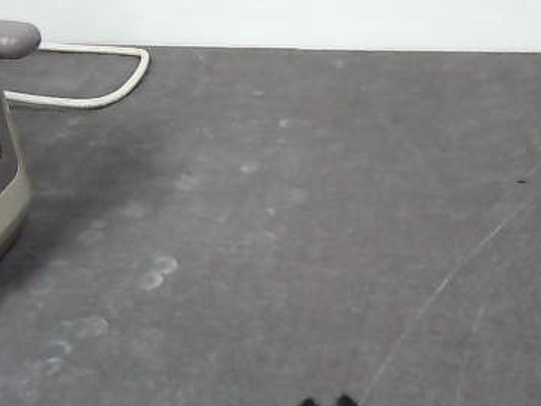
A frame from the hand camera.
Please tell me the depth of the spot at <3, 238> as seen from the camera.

36.3cm.

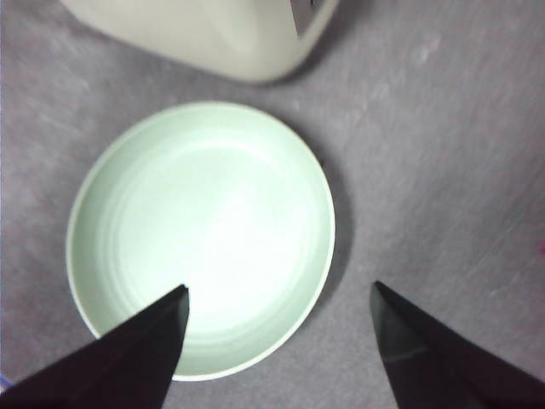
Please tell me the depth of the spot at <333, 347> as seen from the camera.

26.1cm.

